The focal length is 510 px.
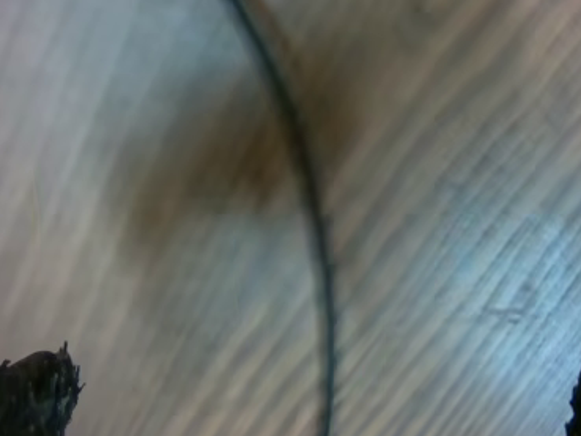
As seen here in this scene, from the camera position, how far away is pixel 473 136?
0.488 feet

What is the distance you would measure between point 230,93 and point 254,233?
0.140 feet

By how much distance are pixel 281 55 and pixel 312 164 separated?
33 mm

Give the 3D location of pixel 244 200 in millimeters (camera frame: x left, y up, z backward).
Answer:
(13, 5, -156)

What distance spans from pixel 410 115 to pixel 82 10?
0.095 metres

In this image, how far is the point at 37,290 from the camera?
16.5cm

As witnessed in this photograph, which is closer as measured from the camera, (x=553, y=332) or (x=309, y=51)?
(x=309, y=51)

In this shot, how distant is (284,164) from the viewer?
152 millimetres

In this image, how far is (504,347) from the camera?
0.171 metres

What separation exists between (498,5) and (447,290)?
88 millimetres

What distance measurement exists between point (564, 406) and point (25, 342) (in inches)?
7.28

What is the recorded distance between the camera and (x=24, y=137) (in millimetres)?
150

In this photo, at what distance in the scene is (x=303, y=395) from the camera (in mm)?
177

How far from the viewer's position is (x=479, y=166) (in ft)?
0.497

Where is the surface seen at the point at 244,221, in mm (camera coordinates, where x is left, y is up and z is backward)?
(13, -1, -158)

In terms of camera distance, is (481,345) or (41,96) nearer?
(41,96)

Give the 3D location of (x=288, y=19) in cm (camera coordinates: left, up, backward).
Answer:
(0.0, 5.5, -13.9)

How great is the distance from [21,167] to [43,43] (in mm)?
36

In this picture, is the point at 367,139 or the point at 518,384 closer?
the point at 367,139

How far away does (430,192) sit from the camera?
15.4 centimetres

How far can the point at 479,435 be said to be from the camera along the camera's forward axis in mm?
183
